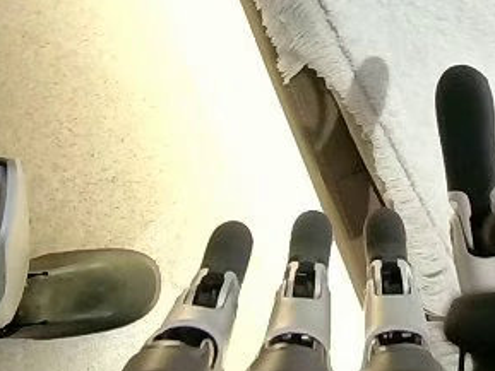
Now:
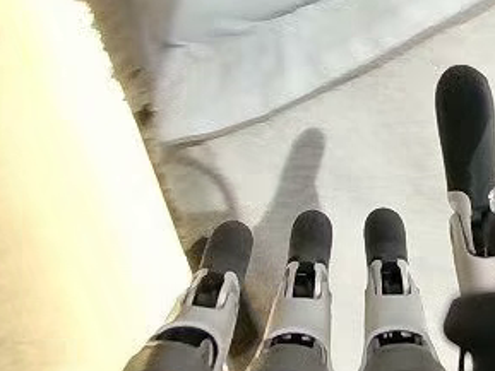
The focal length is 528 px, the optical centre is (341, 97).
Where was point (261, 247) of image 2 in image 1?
[363, 79]
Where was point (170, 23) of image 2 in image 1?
out of view
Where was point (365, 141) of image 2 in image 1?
out of view
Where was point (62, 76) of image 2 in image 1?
out of view
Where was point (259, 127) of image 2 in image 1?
out of view
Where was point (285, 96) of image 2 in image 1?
out of view
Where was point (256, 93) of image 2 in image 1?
out of view
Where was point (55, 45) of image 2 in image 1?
out of view
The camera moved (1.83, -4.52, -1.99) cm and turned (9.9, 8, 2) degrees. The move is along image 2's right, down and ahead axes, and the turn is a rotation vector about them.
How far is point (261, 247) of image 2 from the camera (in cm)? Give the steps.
In image 1: (363, 79)
Lens distortion: small
Corrected for the turn = (363, 79) rotated by (-9.9, -8, -2) degrees = (290, 171)
Shift in y = 171 − 247 = -76 px
Pixels from centre = 171 − 97 = 74 px
Depth = (focal length × move down − pixels from centre × move ahead) ÷ shift = (528 × (-4.52) − 74 × (-1.99)) ÷ (-76) = (-2386.56 − (-147.26)) ÷ (-76) = -2239.3 ÷ (-76) = 29.5 cm
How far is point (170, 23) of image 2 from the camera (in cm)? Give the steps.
In image 1: out of view, so can't triangulate
Depth by eye ≈ 31.5 cm
